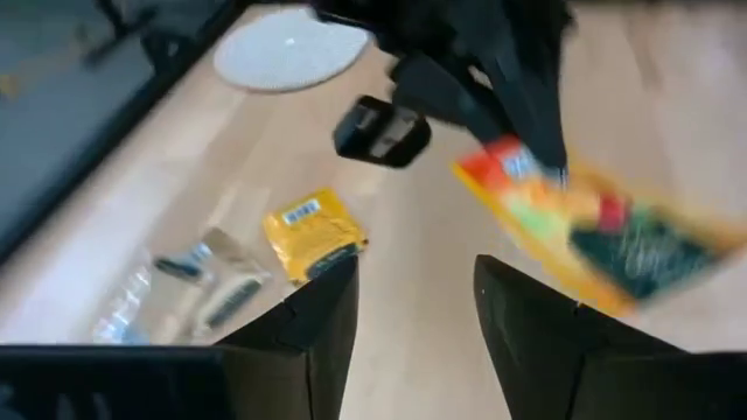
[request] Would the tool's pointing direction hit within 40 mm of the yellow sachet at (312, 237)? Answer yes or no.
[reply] No.
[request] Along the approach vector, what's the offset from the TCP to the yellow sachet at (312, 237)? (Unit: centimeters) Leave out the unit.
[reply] 17.3
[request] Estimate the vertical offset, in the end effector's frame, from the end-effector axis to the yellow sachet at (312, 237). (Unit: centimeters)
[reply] 6.3 down
